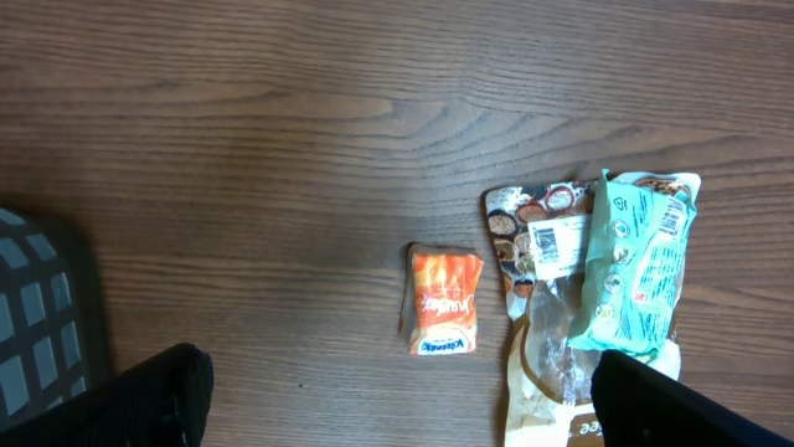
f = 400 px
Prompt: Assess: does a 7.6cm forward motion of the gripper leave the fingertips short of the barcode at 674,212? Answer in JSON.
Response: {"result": true}

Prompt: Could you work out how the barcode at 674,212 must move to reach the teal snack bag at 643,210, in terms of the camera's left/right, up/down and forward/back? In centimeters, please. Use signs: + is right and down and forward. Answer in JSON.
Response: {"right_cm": -2.6, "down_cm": -0.1, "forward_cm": -0.7}

